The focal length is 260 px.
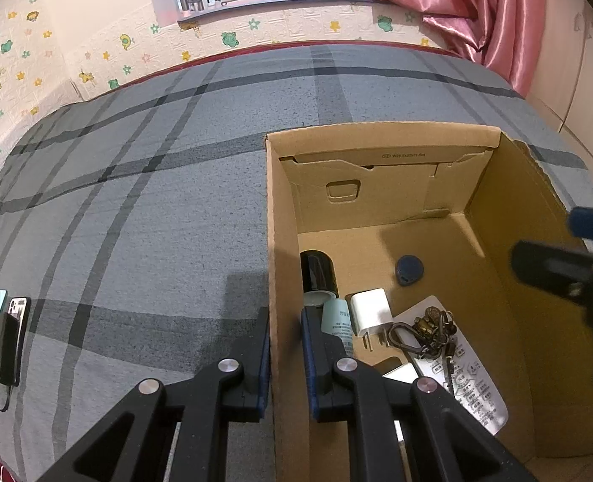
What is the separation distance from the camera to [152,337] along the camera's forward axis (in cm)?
20.8

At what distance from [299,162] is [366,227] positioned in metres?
0.104

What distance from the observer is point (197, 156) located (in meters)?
0.373

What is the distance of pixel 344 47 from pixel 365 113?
43.1 cm

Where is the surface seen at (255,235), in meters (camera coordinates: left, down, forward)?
(0.043, -0.006, 0.270)

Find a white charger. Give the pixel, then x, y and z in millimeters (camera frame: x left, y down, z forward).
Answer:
(369, 308), at (-55, 51, 186)

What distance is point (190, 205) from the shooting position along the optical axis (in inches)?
12.14

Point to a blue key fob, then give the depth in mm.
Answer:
(409,269), 221 mm

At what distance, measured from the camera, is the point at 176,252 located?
26.6 centimetres

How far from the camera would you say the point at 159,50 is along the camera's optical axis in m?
0.881

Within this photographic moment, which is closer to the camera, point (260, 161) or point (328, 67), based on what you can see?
point (260, 161)

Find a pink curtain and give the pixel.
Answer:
(458, 1)

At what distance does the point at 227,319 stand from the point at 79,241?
284 mm

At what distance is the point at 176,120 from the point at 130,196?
0.735 feet

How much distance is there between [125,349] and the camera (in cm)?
20.0

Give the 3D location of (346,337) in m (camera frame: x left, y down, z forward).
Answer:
(-0.037, 0.070, 0.177)

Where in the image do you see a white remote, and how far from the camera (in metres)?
[468, 373], 0.144 metres

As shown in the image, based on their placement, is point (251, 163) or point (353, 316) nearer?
point (353, 316)

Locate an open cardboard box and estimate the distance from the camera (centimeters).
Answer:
(276, 218), 14.1 centimeters

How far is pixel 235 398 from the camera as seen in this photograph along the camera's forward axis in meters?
0.067

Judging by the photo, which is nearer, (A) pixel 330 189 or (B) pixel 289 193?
(B) pixel 289 193

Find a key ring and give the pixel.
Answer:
(426, 329)

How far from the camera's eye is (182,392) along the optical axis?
6.6 centimetres
